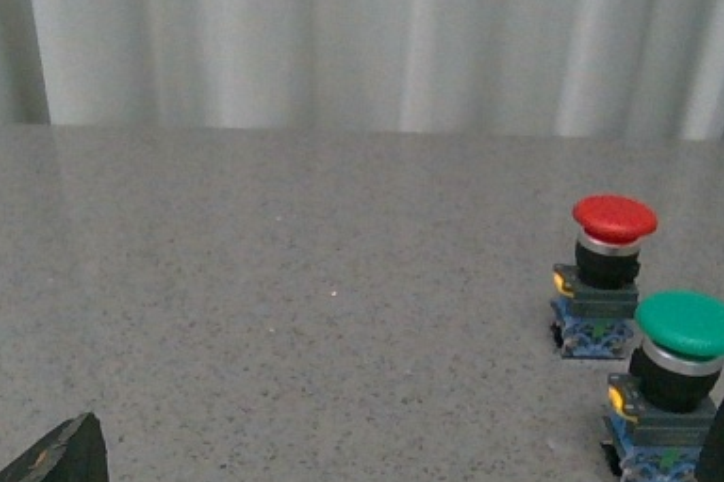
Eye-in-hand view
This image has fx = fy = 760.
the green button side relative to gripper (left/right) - right
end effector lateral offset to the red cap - right 123 mm
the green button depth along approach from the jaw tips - 142 mm
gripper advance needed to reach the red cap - 233 mm
